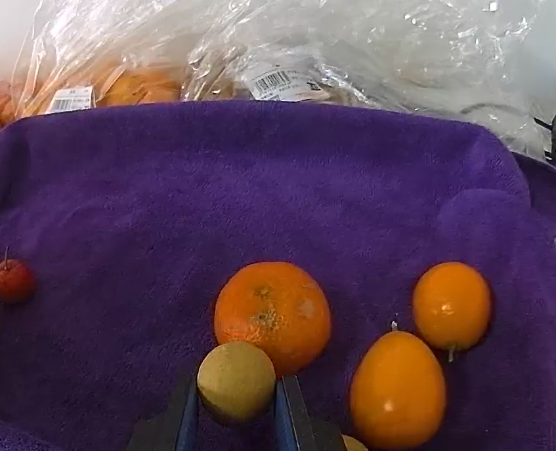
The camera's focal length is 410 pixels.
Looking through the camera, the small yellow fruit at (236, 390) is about 102 millimeters away.
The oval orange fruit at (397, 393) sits 108 millimeters from the camera.
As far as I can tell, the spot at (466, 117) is 262 millimeters from the camera.
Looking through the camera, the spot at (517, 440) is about 95 millimeters away.
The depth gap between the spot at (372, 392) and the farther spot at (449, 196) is 89 millimeters.
